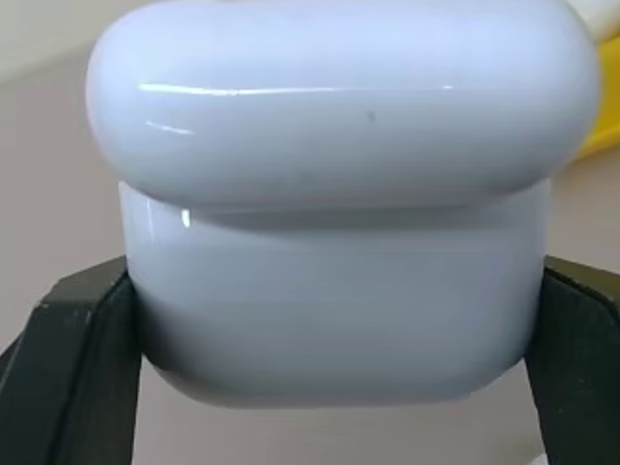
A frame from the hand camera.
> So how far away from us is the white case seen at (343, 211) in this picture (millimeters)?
Close to 80 millimeters.
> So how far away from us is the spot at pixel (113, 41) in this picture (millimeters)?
Close to 73 millimeters.
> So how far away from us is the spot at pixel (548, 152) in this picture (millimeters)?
Close to 73 millimeters.
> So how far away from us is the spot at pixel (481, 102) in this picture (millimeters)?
Close to 70 millimeters.
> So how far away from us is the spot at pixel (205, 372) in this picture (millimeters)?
Close to 88 millimeters.
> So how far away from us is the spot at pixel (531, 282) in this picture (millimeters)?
Close to 86 millimeters.
